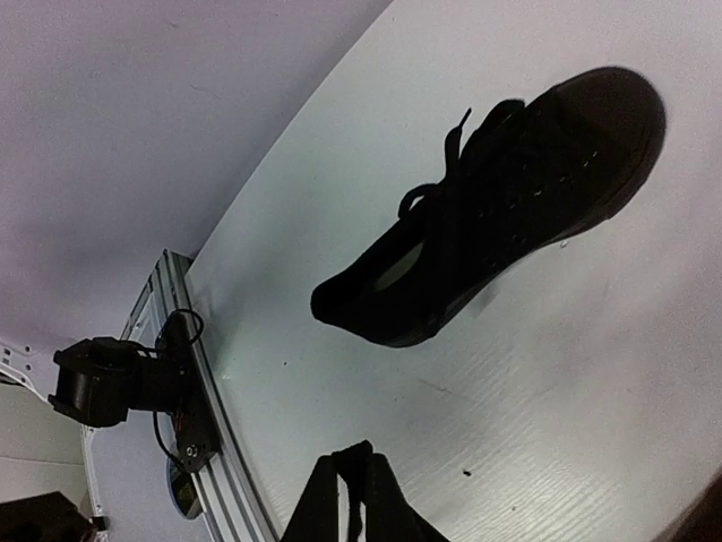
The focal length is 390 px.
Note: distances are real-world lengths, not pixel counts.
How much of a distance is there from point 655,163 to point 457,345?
174mm

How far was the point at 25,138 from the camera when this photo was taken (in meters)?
0.307

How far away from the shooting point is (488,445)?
0.213 m

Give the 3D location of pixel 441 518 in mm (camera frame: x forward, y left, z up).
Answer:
(214, -53, -160)

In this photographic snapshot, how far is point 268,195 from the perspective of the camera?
1.394ft

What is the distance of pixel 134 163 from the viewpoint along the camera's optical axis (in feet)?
1.318

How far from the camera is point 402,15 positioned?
372 mm

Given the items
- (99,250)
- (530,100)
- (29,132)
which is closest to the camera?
(530,100)

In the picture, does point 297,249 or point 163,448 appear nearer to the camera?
point 297,249

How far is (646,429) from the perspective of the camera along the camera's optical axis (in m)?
0.158

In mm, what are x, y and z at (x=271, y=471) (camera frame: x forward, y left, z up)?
(317, 81, -182)

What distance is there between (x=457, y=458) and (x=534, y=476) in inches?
2.02

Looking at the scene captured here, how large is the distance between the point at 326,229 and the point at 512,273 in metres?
0.176

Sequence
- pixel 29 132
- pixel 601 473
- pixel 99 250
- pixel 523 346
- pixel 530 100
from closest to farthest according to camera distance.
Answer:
pixel 601 473 → pixel 523 346 → pixel 530 100 → pixel 29 132 → pixel 99 250

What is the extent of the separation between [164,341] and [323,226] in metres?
0.274

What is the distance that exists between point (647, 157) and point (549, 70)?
0.387 ft

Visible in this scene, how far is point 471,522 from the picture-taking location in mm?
202

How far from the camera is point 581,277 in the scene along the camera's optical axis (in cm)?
20.5

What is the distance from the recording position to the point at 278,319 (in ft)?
1.183

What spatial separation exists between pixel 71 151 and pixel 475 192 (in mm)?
432

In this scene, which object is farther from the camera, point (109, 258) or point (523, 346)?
point (109, 258)

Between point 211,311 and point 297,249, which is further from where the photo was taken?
point 211,311

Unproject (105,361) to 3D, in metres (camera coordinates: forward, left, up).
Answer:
(0.314, 0.246, -0.088)
